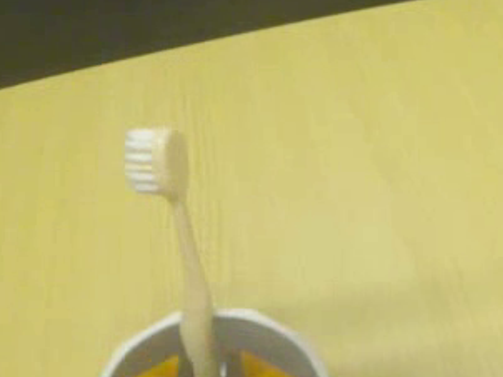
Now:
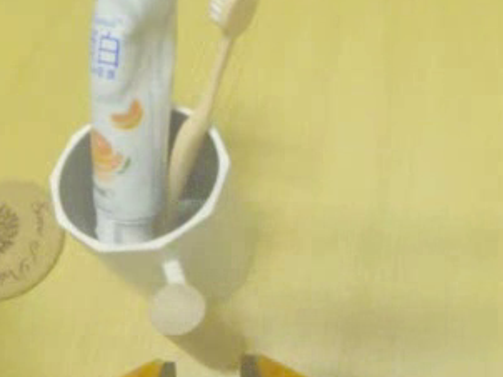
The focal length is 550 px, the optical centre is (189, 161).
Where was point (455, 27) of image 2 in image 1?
[424, 91]
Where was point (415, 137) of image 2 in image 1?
[453, 219]
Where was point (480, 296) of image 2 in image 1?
out of view
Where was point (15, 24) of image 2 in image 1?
out of view
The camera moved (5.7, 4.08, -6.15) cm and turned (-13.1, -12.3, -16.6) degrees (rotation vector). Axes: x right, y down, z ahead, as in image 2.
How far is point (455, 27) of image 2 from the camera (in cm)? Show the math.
Same point in image 1: (424, 91)
Lens distortion: too large to triangulate
Estimated depth ≈ 35.2 cm
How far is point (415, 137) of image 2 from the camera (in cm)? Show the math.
Same point in image 1: (453, 219)
Lens distortion: too large to triangulate
Estimated depth ≈ 30.6 cm
